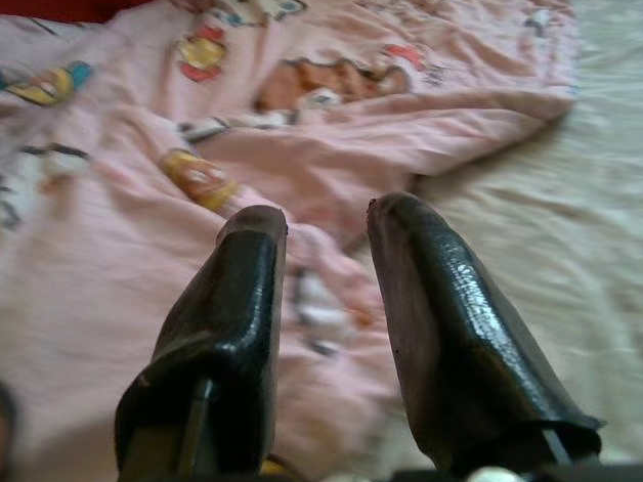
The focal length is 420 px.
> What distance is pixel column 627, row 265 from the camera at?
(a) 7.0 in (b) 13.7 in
(b)
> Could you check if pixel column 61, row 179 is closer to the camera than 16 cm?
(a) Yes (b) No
(b)
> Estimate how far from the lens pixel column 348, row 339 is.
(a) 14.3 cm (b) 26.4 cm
(b)
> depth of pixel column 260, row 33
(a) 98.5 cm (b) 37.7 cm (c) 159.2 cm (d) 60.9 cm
(d)
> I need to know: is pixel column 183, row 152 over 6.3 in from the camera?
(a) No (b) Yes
(b)
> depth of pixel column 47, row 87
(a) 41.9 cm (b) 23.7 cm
(a)
